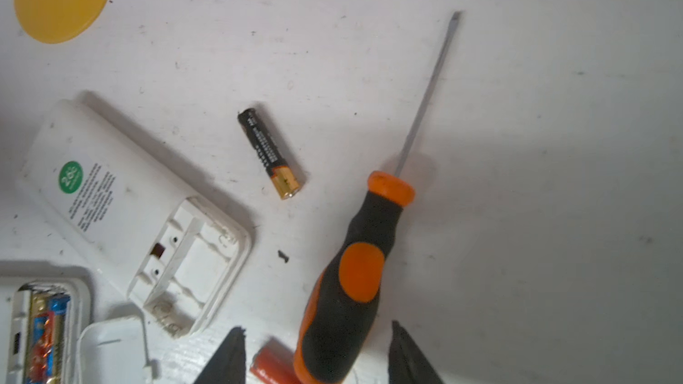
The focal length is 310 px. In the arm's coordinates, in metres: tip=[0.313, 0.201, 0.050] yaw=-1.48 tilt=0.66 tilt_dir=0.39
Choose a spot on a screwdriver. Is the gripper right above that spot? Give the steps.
Screwdriver: at (345, 296)
Spot straight below the gripper: (325, 324)
Gap right in the image ≈ 0.008 m
Gap up in the image ≈ 0.010 m
Image right, in the arm's axes = (cos(yaw), sin(yaw)) = (cos(-1.48), sin(-1.48)) = (0.091, -0.996)
Image up, in the arm's axes = (-sin(yaw), cos(yaw)) = (0.996, 0.091)
Move = gap right × image right + gap up × image up = 0.008 × (0.091, -0.996) + 0.010 × (0.996, 0.091) = (0.011, -0.007) m
Target = tip + move = (0.313, 0.201) + (0.011, -0.007) = (0.324, 0.194) m
Length of the move = √(0.011² + (-0.007)²) = 0.013 m
Lined up (within 0.02 m)? 0.013 < 0.02, so yes
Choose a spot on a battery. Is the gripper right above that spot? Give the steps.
Battery: at (279, 171)
Spot straight below the gripper: (325, 324)
Gap right in the image ≈ -0.022 m
Gap up in the image ≈ 0.055 m
Image right, in the arm's axes = (cos(yaw), sin(yaw)) = (cos(-1.48), sin(-1.48)) = (0.091, -0.996)
Image up, in the arm's axes = (-sin(yaw), cos(yaw)) = (0.996, 0.091)
Move = gap right × image right + gap up × image up = -0.022 × (0.091, -0.996) + 0.055 × (0.996, 0.091) = (0.053, 0.027) m
Target = tip + move = (0.313, 0.201) + (0.053, 0.027) = (0.366, 0.228) m
Length of the move = √(0.053² + 0.027²) = 0.059 m
Lined up (within 0.02 m)? 0.059 ≥ 0.02, so no
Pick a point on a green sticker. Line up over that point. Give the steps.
Green sticker: at (72, 173)
Spot straight below the gripper: (325, 324)
Gap right in the image ≈ -0.125 m
Gap up in the image ≈ 0.057 m
Image right, in the arm's axes = (cos(yaw), sin(yaw)) = (cos(-1.48), sin(-1.48)) = (0.091, -0.996)
Image up, in the arm's axes = (-sin(yaw), cos(yaw)) = (0.996, 0.091)
Move = gap right × image right + gap up × image up = -0.125 × (0.091, -0.996) + 0.057 × (0.996, 0.091) = (0.045, 0.130) m
Target = tip + move = (0.313, 0.201) + (0.045, 0.130) = (0.358, 0.331) m
Length of the move = √(0.045² + 0.130²) = 0.138 m
Lined up to begin with (within 0.02 m)? 0.138 ≥ 0.02, so no
